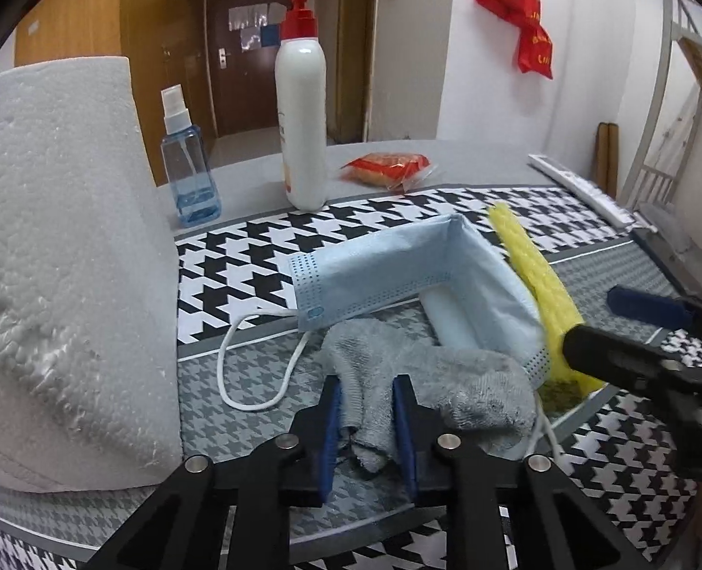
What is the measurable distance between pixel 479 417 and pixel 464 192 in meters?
0.25

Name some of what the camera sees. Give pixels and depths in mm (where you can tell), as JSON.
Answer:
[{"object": "big white foam block", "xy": [62, 270]}, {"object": "blue face mask", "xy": [389, 270], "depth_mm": 139}, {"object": "gray sock", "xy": [428, 382], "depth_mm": 117}]

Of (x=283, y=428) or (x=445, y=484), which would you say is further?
(x=283, y=428)

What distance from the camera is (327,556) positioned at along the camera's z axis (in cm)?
8.0

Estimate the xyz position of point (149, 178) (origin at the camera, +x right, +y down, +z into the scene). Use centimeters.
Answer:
(-12.8, -7.0, 15.1)

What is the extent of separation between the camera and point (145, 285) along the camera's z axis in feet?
0.42

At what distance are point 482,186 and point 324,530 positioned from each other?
337 mm

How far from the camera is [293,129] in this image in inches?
7.84

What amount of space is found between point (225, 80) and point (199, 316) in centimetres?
367.1

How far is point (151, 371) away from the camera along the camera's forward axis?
108 mm

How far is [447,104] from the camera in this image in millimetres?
1082

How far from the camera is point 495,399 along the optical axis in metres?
0.09

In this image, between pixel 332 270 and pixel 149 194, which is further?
pixel 149 194

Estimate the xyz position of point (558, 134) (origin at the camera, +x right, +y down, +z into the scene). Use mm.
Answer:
(1207, -929, 1297)

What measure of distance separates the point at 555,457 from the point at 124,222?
0.24m

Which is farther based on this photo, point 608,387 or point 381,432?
point 608,387

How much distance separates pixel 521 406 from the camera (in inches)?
3.56

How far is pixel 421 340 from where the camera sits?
154mm
